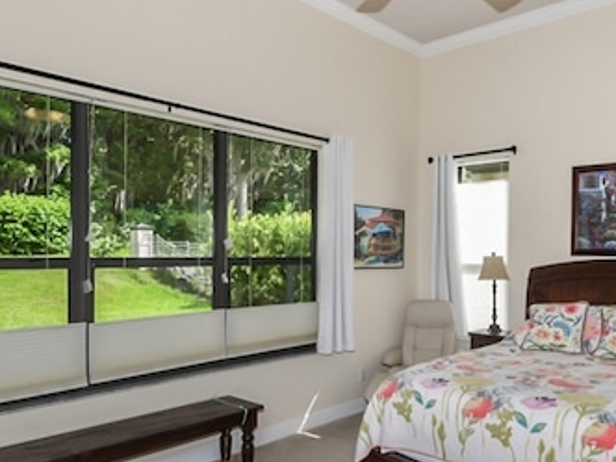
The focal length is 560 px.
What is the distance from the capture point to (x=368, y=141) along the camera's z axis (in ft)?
17.5

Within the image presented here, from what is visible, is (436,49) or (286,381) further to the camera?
(436,49)

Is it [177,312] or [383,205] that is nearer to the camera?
[177,312]

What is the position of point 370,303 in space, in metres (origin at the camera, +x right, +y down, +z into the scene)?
(0.61, 0.69, 5.31)

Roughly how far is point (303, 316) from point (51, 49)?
2574 mm

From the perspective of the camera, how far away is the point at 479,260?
17.5ft

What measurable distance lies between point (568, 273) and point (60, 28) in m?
3.96

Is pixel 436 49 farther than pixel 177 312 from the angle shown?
Yes

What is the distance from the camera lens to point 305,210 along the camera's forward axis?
195 inches

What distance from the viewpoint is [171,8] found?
13.3 feet

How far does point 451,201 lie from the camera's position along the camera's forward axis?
17.6 feet

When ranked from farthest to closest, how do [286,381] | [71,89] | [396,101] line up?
1. [396,101]
2. [286,381]
3. [71,89]

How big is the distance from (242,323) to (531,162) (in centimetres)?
288

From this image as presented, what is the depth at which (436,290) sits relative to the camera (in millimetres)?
5422

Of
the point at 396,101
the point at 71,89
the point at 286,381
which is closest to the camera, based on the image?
the point at 71,89

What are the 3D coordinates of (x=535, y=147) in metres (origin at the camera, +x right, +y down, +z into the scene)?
(2.07, -0.76, 4.86)

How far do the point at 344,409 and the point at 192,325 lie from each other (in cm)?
174

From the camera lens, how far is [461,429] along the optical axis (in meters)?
2.68

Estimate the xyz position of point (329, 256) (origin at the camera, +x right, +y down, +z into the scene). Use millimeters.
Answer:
(207, 225, 4836)

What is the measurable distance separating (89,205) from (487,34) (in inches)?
149

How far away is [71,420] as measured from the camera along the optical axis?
3542 millimetres

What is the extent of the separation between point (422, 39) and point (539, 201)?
6.82 feet

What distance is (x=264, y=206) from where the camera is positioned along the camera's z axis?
4.65 metres
